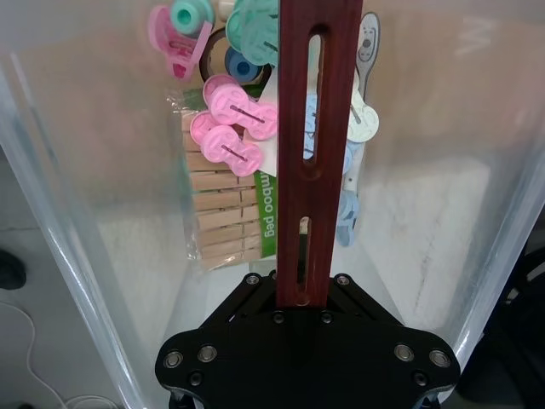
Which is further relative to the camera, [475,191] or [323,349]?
[475,191]

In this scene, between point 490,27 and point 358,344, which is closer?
point 358,344

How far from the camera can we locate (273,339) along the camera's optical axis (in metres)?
0.115

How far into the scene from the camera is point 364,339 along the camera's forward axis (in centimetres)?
11.4

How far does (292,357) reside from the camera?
0.108m

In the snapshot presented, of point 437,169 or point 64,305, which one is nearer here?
point 437,169

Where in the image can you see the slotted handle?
(312, 153)

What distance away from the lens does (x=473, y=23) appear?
0.352 meters

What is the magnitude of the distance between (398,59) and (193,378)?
1.227 ft

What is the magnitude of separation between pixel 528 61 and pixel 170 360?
478 millimetres

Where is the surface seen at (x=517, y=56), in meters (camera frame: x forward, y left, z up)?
(0.377, -0.280, 0.168)

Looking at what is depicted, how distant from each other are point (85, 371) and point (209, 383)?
1473 millimetres

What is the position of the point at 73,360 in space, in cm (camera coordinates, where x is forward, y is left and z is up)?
(122.5, 73.1, -57.5)

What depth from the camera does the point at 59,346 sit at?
118.1 centimetres

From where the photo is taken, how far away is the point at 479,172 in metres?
0.432

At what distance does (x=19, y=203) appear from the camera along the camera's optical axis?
0.917 m

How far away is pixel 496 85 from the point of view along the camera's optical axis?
392 mm

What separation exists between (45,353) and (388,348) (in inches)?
57.19
